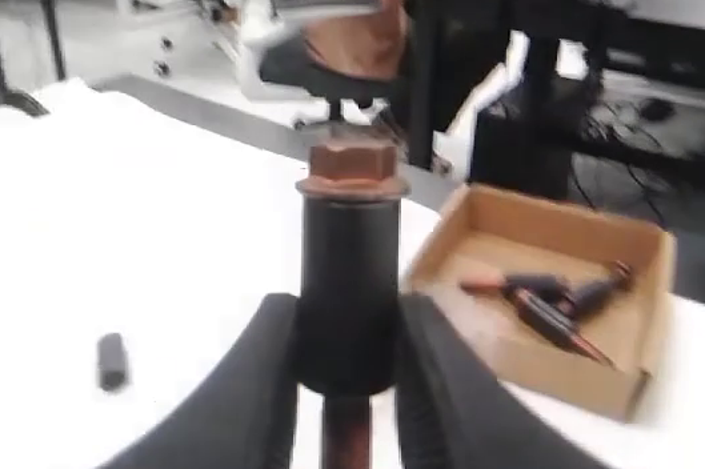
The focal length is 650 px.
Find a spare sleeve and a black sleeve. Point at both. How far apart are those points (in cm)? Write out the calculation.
Spare sleeve: at (112, 360), depth ≈ 38.4 cm
Black sleeve: at (348, 268), depth ≈ 10.9 cm
Offset in the image plane ≈ 17.0 cm
Depth offset = 38.4 − 10.9 = 27.5 cm
Total distance = √(offset in the image plane² + depth offset²) = √(17.0² + 27.5²) = 32.3 cm
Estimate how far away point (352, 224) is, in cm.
10.9
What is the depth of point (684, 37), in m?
1.134
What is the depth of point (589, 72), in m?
2.035
